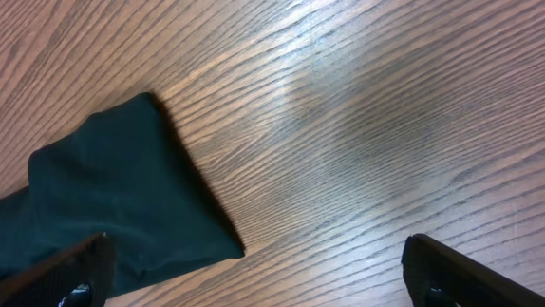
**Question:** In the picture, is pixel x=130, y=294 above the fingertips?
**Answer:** no

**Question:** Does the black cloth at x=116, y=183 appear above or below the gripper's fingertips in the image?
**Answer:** above

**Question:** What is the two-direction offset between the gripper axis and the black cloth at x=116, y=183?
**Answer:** left by 133 millimeters and down by 88 millimeters

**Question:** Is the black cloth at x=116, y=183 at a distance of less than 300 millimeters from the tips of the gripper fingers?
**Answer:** yes

